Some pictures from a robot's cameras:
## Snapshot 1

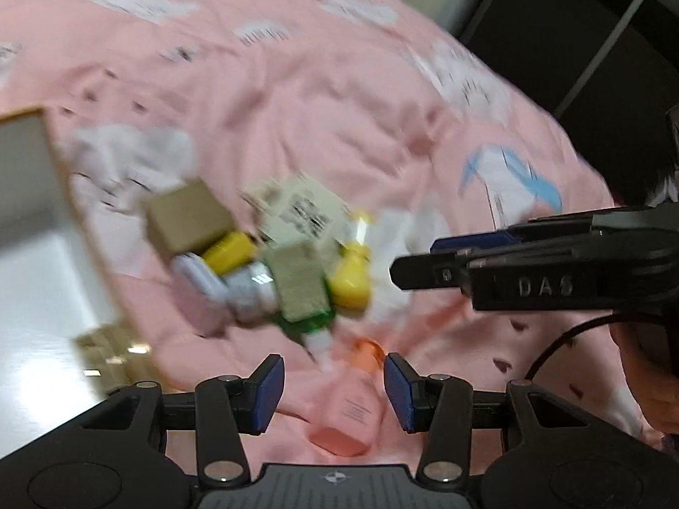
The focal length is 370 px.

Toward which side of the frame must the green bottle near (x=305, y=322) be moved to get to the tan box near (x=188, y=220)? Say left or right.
left
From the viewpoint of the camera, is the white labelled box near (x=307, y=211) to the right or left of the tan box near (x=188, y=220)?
right
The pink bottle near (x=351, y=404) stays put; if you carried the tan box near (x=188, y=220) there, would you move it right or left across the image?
right
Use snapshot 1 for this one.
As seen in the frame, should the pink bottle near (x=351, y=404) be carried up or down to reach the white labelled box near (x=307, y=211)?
up
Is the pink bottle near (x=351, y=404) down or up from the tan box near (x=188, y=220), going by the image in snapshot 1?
down
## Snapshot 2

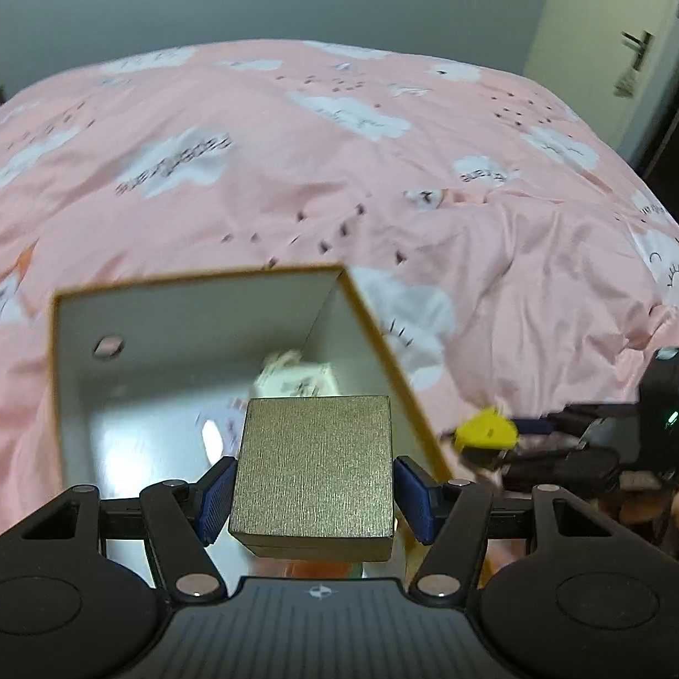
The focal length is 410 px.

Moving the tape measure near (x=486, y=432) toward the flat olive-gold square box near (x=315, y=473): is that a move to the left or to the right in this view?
left
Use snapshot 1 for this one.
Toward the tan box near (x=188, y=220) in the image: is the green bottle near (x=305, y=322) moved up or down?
up
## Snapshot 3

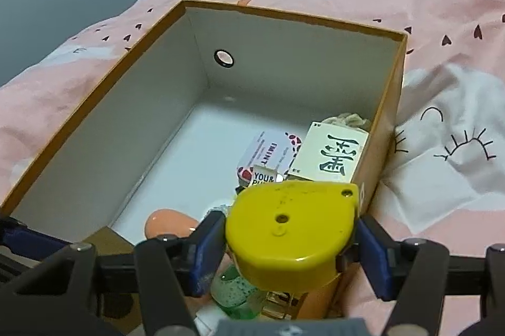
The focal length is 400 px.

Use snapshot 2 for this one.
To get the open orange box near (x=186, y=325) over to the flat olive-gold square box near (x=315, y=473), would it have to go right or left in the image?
right
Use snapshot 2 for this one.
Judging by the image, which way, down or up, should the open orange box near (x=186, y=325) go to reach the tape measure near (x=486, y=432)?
down
